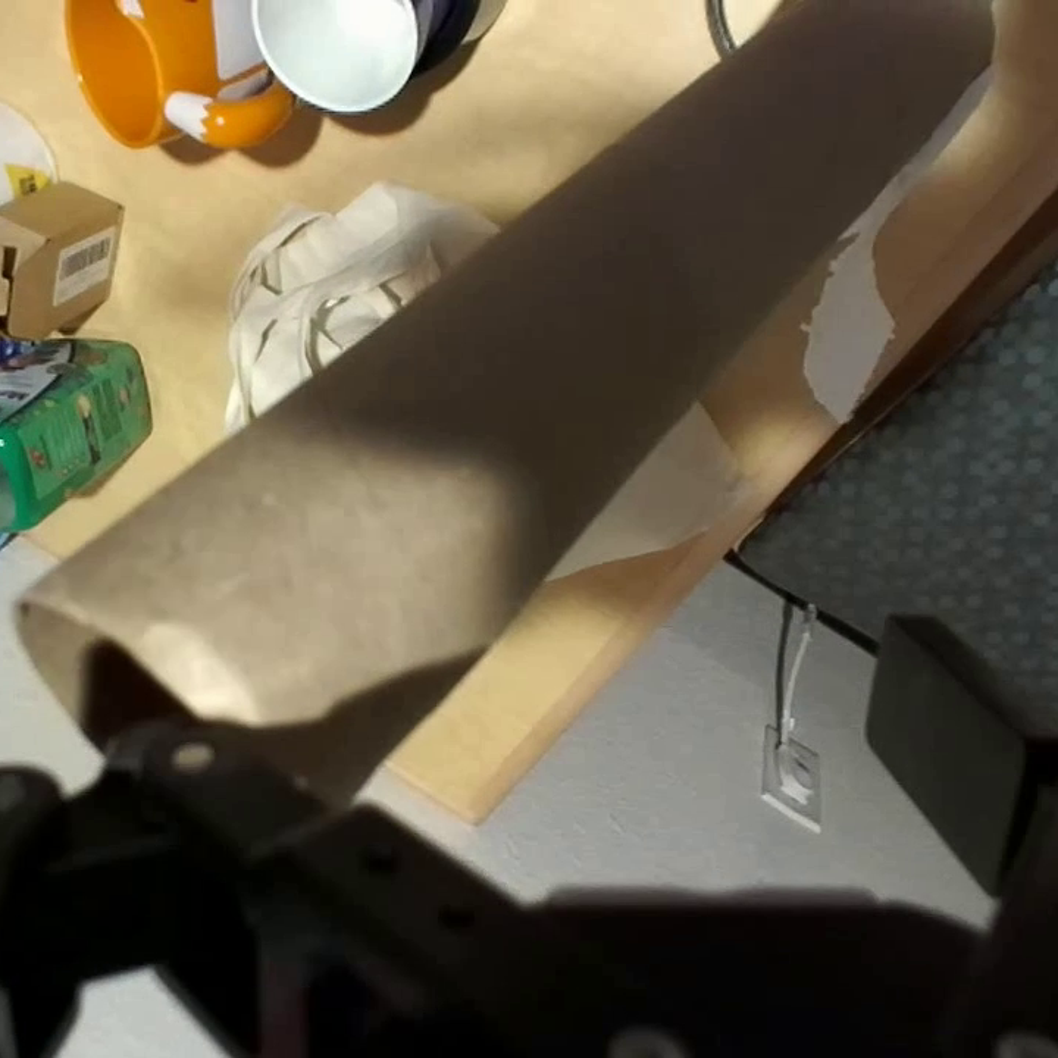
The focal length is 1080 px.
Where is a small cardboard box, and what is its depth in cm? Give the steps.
Pixel: (24, 259)
Opposite edges: (15, 336), (29, 194)
Size in the image = √((29 - 15)² + (336 - 194)²) = 143 px
Physical size ≈ 9.5 cm
Depth = focal length × physical size / size in the image = 1080 × 9.5 / 143 = 71.7 cm
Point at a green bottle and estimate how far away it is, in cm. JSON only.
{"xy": [31, 435], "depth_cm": 67.8}
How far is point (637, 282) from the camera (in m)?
0.19
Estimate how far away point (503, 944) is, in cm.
8.1
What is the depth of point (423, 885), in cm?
8.8
